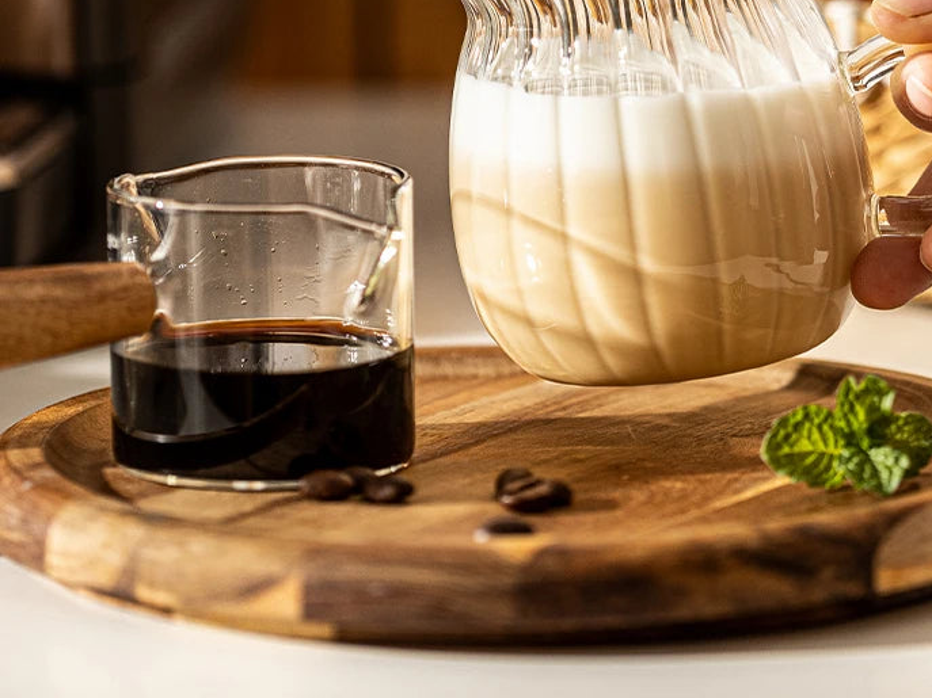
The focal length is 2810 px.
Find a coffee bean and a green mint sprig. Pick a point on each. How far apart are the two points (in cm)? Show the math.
Coffee bean: at (536, 496), depth ≈ 50.1 cm
Green mint sprig: at (852, 441), depth ≈ 50.8 cm
Offset across the image ≈ 5.8 cm
Depth offset = 50.8 - 50.1 = 0.7 cm
Total distance = sqrt(offset across the image^2 + depth offset^2) = sqrt(5.8^2 + 0.7^2) = 5.8 cm
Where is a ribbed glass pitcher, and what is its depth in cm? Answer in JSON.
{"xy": [661, 115], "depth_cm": 51.7}
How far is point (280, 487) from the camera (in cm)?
51.0
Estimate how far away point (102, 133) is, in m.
0.74
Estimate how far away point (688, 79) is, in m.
0.52
